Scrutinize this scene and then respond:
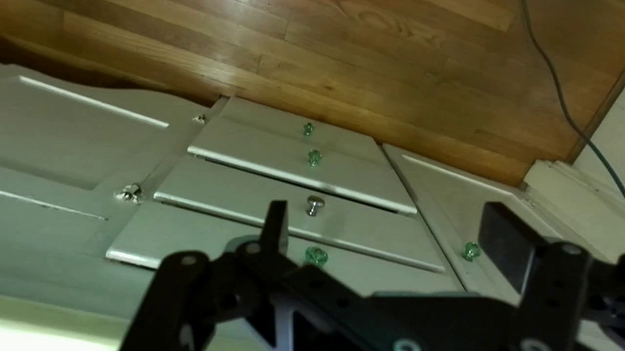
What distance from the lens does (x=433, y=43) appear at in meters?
1.013

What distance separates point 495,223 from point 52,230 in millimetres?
454

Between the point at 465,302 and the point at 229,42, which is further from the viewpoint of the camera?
the point at 229,42

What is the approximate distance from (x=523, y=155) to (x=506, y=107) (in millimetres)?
180

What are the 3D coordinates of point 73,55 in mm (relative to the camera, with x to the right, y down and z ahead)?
(-665, -337, 994)

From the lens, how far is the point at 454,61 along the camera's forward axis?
1033mm

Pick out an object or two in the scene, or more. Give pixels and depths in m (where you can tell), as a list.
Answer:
- metal knob (316, 203): 0.568 m
- cable (556, 82)
- green knob (314, 157): 0.729 m

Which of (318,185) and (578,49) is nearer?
(318,185)

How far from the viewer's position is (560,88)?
1.064m

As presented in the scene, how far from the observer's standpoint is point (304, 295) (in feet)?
0.282

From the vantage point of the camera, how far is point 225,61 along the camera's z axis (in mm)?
1016

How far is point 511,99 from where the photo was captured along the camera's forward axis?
1078mm

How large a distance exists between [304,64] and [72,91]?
57.2cm

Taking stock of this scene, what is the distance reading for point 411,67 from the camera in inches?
40.88

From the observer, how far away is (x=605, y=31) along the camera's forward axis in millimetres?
1000

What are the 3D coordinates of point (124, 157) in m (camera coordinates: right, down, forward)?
(-0.311, -0.032, 0.590)

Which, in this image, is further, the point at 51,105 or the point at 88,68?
the point at 88,68

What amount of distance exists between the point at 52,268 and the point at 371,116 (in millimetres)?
899
